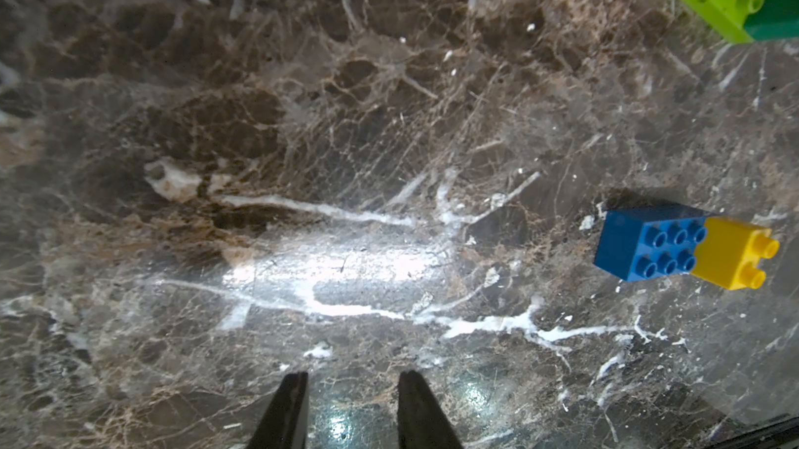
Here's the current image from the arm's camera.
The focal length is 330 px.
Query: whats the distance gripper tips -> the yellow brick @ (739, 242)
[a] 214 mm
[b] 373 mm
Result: a
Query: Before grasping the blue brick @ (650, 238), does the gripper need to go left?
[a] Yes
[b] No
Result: b
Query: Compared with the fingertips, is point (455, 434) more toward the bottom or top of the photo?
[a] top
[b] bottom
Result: b
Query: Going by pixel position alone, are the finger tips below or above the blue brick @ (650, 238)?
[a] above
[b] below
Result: b
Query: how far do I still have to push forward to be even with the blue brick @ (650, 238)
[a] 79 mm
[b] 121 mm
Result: a
